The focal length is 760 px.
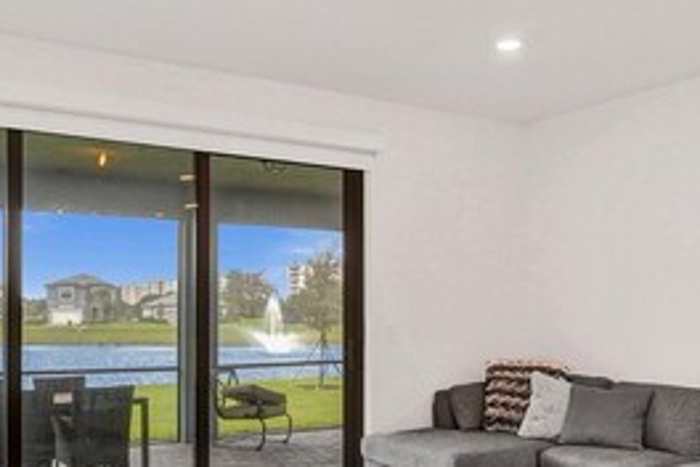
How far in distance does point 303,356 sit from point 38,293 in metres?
1.89

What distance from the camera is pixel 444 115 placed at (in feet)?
19.4

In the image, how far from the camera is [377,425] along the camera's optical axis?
17.3 ft

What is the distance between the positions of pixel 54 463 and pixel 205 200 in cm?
183

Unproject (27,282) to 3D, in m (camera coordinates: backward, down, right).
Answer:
(-4.04, 0.28, -1.80)

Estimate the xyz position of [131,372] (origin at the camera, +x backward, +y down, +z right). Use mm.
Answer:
(-4443, 855, -1344)

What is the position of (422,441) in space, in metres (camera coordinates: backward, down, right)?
(-4.82, 1.34, 0.45)

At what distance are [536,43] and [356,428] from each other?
2.74 m

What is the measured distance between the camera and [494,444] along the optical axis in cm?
474

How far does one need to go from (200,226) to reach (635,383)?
3.08m

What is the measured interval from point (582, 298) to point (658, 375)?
0.78 m

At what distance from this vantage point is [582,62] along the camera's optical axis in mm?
4867

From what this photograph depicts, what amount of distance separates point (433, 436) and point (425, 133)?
220 cm

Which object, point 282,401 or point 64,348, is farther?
point 282,401

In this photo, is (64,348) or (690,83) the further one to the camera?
(690,83)

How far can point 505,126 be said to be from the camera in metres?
6.28

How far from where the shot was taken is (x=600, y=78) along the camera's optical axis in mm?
5196

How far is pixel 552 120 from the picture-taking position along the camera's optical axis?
6.13 meters

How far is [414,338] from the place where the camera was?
5.53 metres

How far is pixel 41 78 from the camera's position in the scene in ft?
13.5
